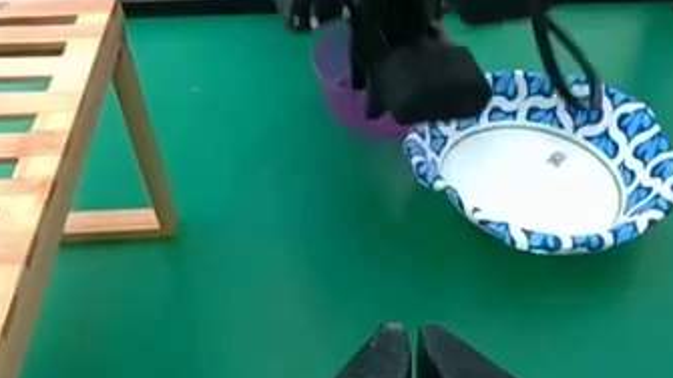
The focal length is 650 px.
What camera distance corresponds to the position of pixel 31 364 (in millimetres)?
377

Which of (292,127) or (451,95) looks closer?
(451,95)

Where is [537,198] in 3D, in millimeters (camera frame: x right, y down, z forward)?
(146, 7, 468)

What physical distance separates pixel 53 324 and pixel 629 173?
1.306 ft

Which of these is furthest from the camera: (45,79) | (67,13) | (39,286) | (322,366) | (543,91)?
(543,91)

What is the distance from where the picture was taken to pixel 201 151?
508 mm

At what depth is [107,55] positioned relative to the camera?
321mm

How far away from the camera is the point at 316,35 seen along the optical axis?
24.46 inches

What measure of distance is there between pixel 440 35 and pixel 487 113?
15.1 centimetres

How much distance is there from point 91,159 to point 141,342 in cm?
17.6

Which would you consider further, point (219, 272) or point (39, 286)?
point (219, 272)

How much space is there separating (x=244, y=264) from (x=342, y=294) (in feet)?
0.227

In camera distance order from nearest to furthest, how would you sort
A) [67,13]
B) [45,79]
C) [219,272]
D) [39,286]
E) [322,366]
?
[39,286] → [45,79] → [67,13] → [322,366] → [219,272]

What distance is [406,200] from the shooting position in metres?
0.470

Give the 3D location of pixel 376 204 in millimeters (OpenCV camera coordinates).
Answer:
(29, 11, 467)

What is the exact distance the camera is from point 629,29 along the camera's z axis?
0.627m

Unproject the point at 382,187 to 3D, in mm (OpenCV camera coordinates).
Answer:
(34, 0, 478)

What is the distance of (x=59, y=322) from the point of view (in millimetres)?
398

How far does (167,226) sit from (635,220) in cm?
30.0

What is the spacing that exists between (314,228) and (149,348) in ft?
0.444

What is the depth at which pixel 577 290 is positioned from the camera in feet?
1.348

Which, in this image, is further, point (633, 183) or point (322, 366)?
point (633, 183)

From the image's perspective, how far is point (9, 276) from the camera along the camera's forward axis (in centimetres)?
21.2
